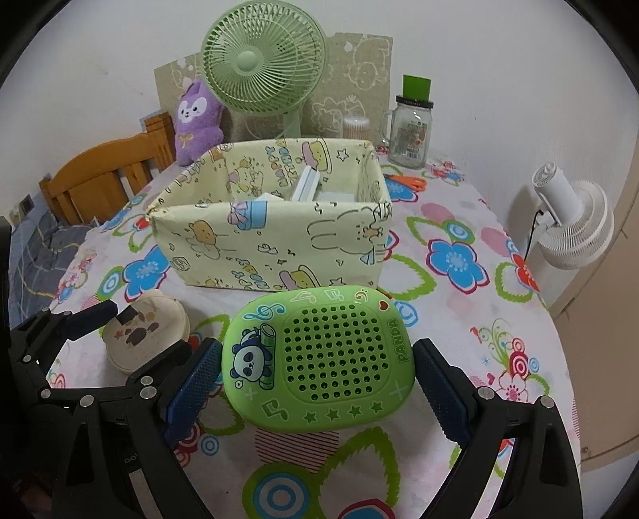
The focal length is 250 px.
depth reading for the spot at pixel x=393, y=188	36.2cm
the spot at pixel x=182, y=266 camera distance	20.6cm
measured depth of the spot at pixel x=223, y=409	15.4cm
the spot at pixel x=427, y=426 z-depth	14.0cm
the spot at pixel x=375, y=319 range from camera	11.8cm
